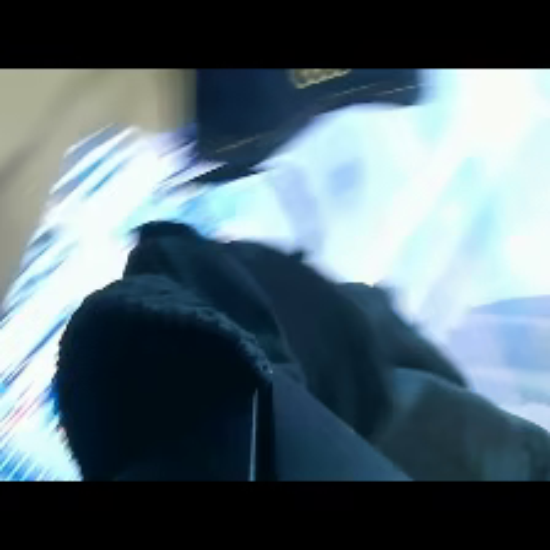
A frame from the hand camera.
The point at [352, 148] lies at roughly 41 cm from the camera.
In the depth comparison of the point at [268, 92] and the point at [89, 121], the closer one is the point at [89, 121].
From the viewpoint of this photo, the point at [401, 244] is 47 cm away.
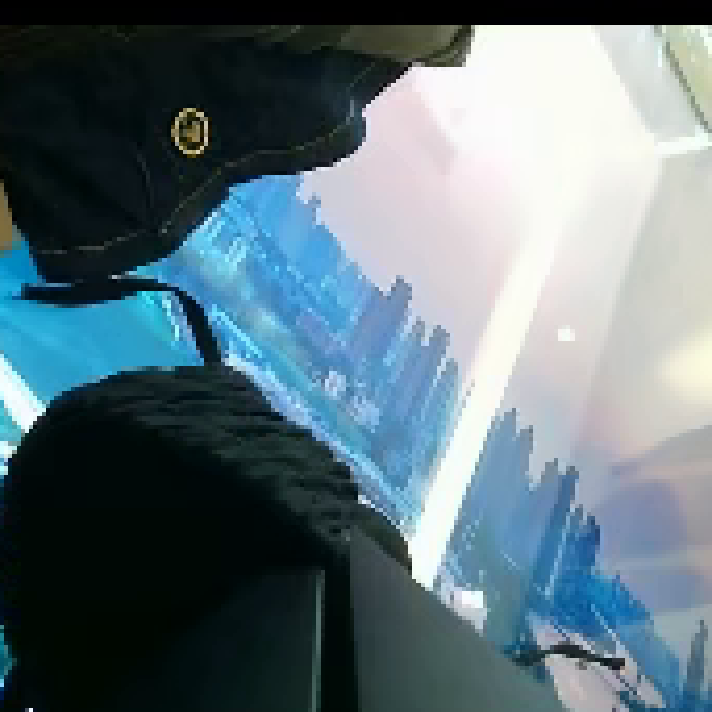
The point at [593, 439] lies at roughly 71 cm from the camera.
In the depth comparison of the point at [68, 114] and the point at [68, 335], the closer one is the point at [68, 114].
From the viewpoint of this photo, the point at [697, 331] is 86 cm away.
